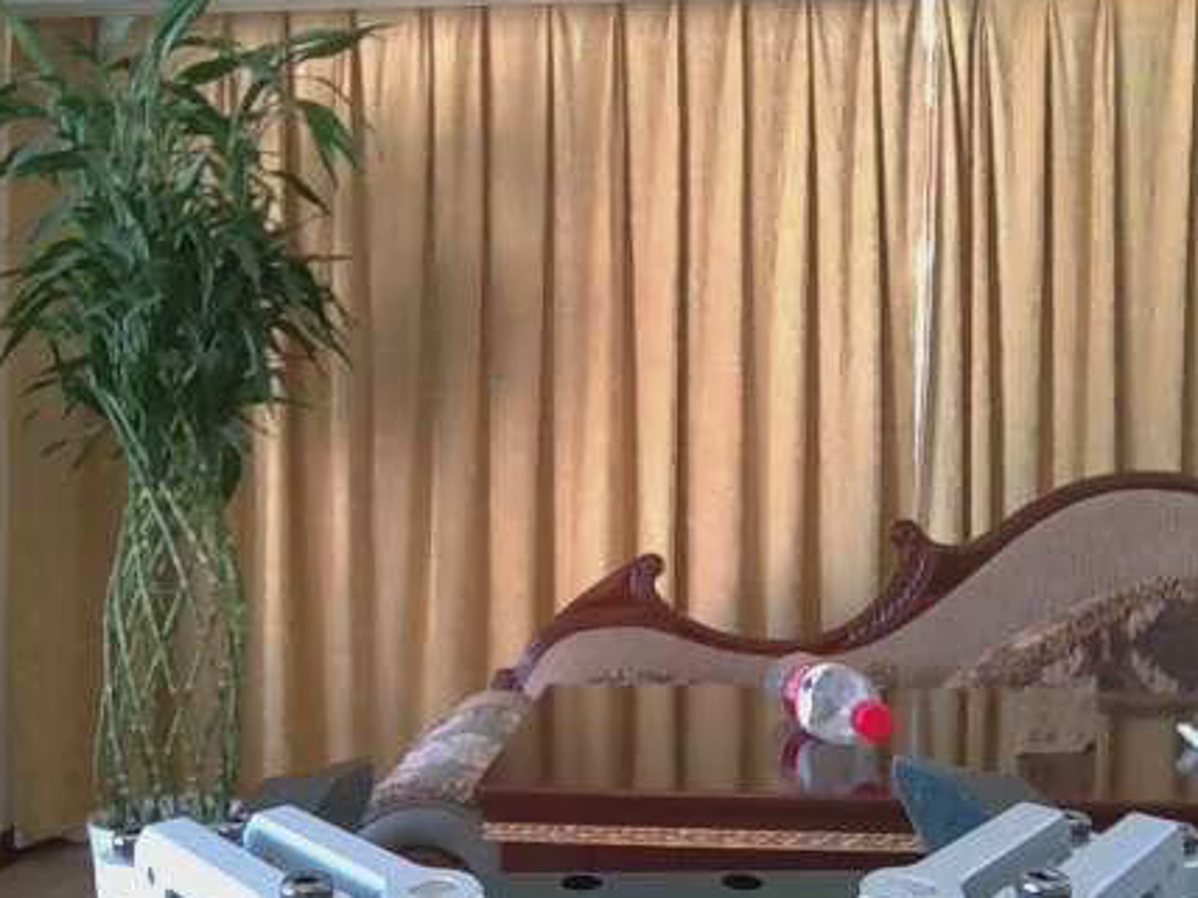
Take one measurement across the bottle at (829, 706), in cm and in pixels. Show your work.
True size ≈ 6.7 cm
Edges: (825, 738), (835, 664)
Size in the image = √((835 - 825)² + (738 - 664)²) = 75 px
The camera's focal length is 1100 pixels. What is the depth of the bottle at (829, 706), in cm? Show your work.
Depth = focal length × true size / size in the image = 1100 × 6.7 / 75 = 98.3 cm
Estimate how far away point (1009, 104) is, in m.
2.878
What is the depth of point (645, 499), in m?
2.947
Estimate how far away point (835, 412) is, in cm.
289.1
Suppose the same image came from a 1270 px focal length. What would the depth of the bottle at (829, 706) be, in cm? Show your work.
Depth = focal length × true size / size in the image = 1270 × 6.7 / 75 = 113.5 cm
